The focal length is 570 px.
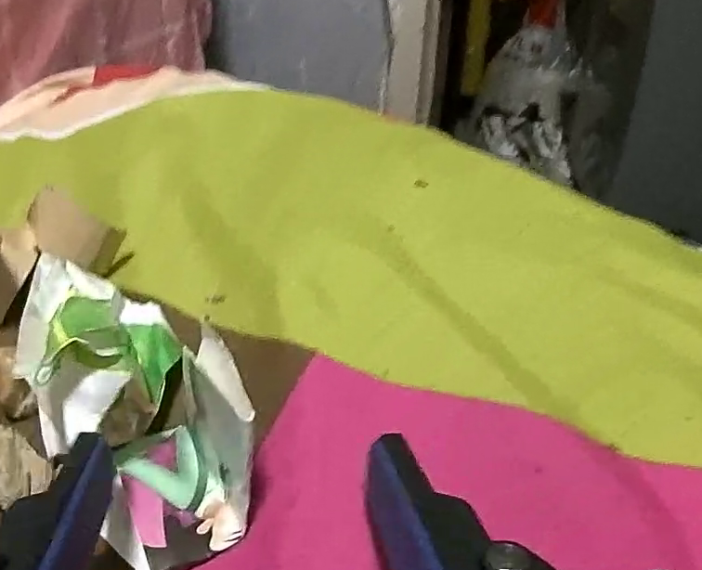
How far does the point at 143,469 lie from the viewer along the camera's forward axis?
0.400 feet

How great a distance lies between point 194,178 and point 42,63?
0.251 metres

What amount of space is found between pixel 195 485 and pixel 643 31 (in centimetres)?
103.1

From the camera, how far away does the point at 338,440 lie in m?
0.142

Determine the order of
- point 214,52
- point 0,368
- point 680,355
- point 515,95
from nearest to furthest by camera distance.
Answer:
1. point 0,368
2. point 680,355
3. point 214,52
4. point 515,95

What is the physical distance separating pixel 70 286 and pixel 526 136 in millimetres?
1406

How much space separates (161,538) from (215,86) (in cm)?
25.9

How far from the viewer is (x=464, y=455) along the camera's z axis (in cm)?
13.9

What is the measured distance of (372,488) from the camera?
119mm

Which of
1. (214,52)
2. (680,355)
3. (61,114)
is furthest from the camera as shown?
(214,52)

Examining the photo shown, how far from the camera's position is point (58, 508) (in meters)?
0.081

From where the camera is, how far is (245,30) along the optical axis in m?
0.653

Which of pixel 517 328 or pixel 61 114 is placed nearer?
pixel 517 328

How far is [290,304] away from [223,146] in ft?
0.358

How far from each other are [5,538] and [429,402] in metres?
0.111

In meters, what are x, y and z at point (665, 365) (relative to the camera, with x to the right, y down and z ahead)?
(0.101, 0.024, 0.160)

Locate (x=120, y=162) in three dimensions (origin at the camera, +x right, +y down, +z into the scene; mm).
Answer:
(-103, -57, 241)

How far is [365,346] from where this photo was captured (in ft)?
0.550

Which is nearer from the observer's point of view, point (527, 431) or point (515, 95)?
point (527, 431)

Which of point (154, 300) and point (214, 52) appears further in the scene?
point (214, 52)

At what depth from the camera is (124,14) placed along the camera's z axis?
1.462 feet

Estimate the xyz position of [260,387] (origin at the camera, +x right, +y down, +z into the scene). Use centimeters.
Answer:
(-2.5, 2.8, 15.5)

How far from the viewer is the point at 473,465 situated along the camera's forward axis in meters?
0.137
